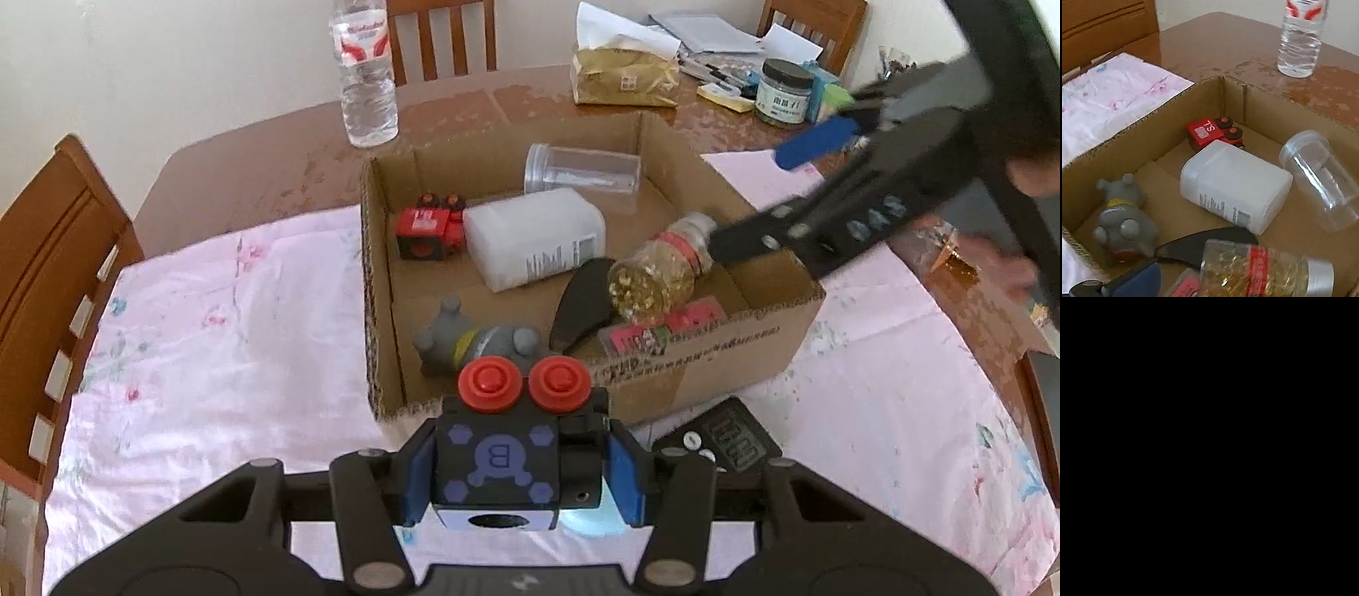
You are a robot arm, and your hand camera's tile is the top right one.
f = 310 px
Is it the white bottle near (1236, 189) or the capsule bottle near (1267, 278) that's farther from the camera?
the white bottle

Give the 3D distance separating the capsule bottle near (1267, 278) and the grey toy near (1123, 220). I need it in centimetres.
about 12.7 centimetres

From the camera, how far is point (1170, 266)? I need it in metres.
about 0.254 metres

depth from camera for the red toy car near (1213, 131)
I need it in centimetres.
about 33.9 centimetres

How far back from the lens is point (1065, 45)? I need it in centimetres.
about 60.1 centimetres

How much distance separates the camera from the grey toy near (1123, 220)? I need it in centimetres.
about 25.0 centimetres

